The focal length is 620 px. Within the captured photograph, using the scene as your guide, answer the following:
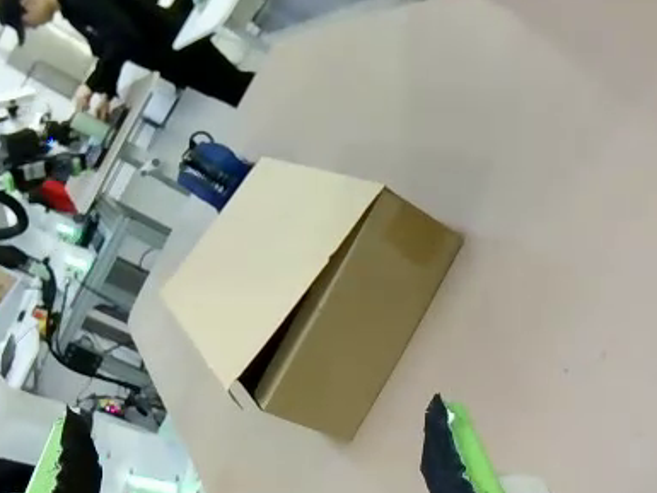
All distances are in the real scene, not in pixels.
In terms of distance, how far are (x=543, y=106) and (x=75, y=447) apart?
1.414ft

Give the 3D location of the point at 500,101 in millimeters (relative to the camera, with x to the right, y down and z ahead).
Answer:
(150, -123, 511)

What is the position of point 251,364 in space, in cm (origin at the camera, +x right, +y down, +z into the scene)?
(-5.4, 8.4, 43.3)

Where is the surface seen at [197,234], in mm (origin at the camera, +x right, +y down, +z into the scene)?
(-213, -19, 993)

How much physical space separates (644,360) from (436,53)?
42.3 cm

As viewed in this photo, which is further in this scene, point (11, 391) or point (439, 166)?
point (11, 391)

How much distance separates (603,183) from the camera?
38.4 cm

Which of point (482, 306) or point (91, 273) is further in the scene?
point (91, 273)

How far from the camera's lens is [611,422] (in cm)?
30.7

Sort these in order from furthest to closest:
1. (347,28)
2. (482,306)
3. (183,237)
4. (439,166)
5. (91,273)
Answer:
(91,273) > (183,237) > (347,28) > (439,166) > (482,306)

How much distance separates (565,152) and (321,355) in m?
0.228

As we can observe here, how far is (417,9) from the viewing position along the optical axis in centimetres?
70.7

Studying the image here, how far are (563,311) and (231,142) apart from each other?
79.4 centimetres

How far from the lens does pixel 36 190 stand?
2.886 feet

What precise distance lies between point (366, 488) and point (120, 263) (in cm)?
235.2

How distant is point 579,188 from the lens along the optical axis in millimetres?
401

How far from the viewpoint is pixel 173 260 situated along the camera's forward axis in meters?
1.042

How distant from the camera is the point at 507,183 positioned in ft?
1.522

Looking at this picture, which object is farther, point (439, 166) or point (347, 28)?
point (347, 28)

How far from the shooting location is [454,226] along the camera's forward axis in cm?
49.3

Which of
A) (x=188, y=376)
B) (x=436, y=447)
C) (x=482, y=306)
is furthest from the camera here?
(x=188, y=376)

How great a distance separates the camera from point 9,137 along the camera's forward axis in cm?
82.0

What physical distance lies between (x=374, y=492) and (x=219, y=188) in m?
0.470
